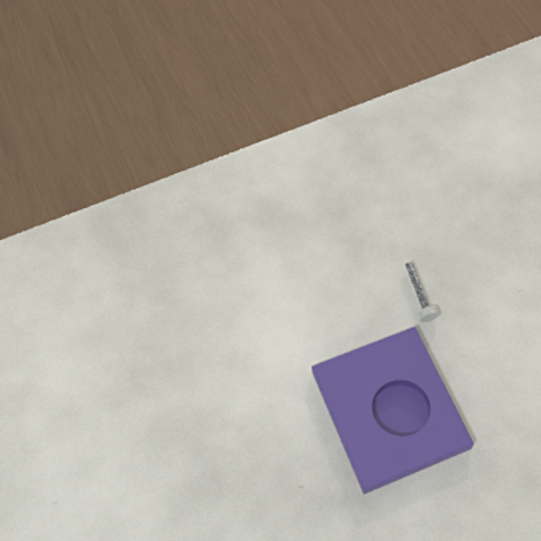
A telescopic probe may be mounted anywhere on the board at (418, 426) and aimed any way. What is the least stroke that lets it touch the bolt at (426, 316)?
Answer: 0.2in
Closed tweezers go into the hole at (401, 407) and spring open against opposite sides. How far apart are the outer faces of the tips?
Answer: 1.0in
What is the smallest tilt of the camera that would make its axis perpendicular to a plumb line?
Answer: 61 degrees
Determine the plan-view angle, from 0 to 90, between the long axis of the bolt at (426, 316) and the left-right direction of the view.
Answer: 76 degrees
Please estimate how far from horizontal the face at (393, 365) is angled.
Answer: 0 degrees
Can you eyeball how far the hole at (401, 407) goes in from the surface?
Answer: 0.3in
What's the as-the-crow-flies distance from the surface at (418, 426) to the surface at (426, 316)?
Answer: 2.0in
